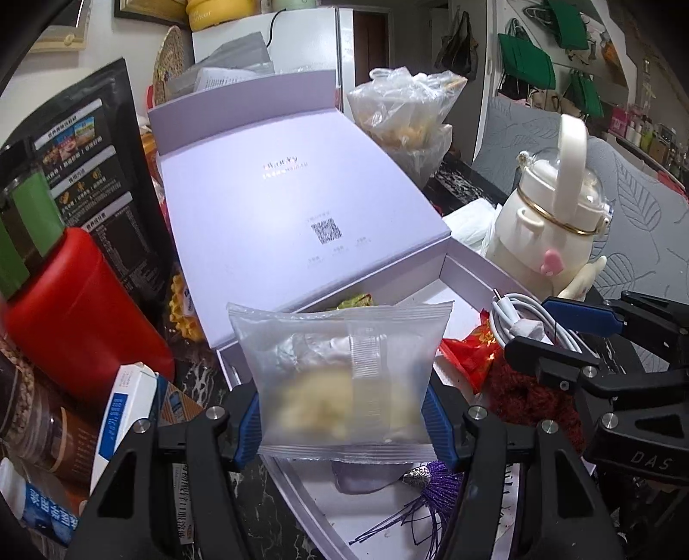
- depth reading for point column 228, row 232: 18.3 centimetres
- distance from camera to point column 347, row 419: 8.4 centimetres
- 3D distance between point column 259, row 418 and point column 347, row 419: 3.1 centimetres
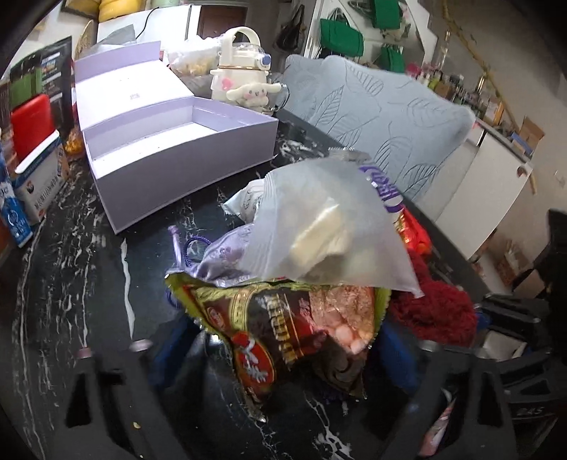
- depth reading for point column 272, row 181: 10.3 centimetres
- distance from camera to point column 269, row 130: 24.5 centimetres
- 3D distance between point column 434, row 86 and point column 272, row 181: 176.8 centimetres
